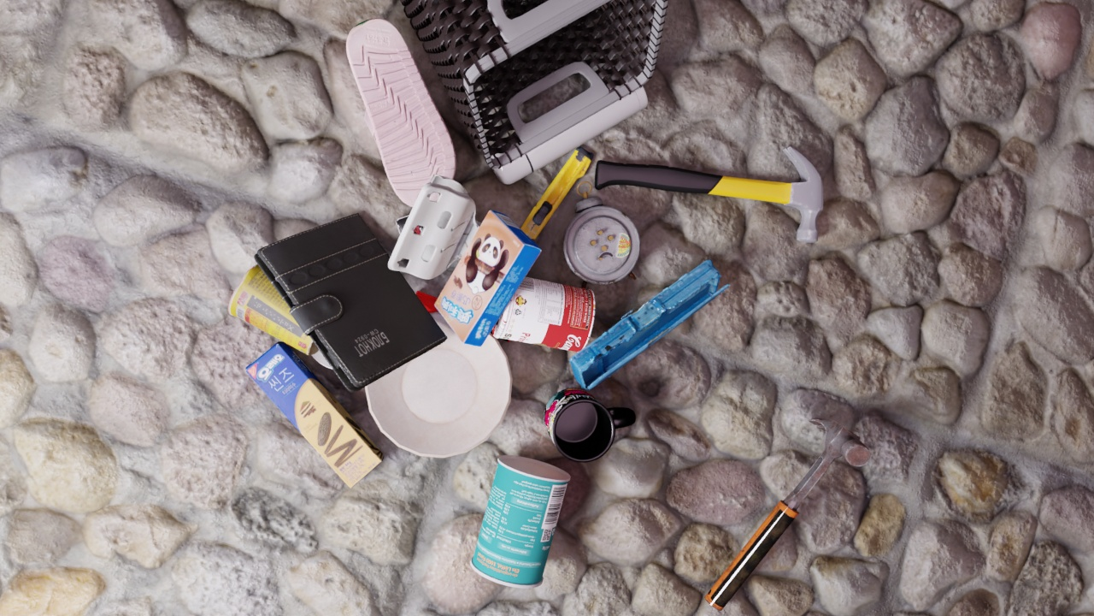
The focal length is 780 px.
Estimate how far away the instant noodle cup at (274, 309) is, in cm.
98.8
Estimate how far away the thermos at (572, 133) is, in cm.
104.6
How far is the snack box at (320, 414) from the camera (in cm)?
102.4
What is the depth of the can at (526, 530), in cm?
103.9
